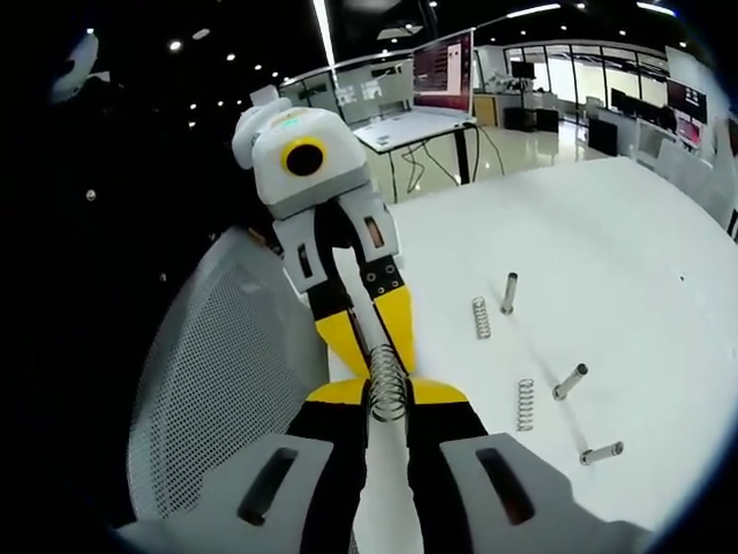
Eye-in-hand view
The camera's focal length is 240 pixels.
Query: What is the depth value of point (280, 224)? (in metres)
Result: ~0.16 m.
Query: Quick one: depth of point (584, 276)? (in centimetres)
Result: ~26 cm.
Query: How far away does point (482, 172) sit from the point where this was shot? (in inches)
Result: ~96 in.
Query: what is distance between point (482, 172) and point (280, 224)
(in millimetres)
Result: ~2833 mm.
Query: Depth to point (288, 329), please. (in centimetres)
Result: ~30 cm.
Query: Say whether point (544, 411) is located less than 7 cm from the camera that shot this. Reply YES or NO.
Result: NO.
